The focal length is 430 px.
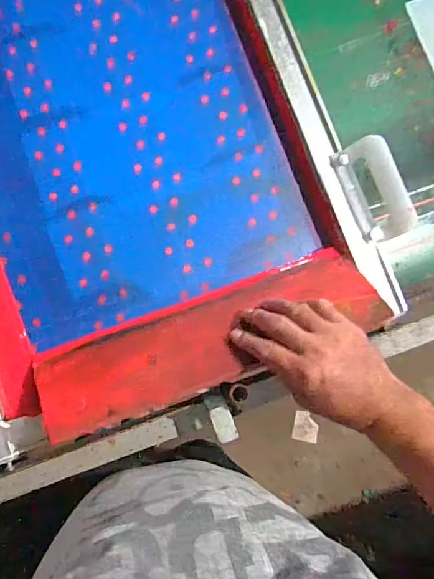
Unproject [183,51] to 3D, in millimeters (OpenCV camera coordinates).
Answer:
(-50, -310, 585)

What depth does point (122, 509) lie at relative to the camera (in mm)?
368

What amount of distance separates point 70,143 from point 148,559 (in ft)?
1.545

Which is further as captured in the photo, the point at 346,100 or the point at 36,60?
the point at 346,100

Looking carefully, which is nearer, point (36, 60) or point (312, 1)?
point (36, 60)

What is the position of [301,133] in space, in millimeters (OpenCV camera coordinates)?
(95, -192, 583)

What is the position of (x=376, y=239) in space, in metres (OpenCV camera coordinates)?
(0.181, -0.058, 0.573)

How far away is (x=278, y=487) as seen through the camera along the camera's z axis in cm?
156.3

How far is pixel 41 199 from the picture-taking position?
20.31 inches

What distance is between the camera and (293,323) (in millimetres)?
466

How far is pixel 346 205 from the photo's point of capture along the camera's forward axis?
57.7 cm

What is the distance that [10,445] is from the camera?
0.450 metres

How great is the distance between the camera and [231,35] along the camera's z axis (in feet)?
1.970

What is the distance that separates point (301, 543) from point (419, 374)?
164.8 cm

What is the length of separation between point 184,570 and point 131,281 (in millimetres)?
318

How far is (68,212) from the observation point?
522mm

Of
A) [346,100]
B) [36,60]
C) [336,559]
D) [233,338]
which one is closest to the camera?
[336,559]

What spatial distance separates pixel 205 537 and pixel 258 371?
0.220 m

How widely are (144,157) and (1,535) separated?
526 millimetres

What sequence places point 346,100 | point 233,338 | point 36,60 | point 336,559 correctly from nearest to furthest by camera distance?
1. point 336,559
2. point 233,338
3. point 36,60
4. point 346,100

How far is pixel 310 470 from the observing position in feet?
5.068

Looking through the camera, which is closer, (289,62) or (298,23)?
(289,62)

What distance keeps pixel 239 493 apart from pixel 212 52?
534mm
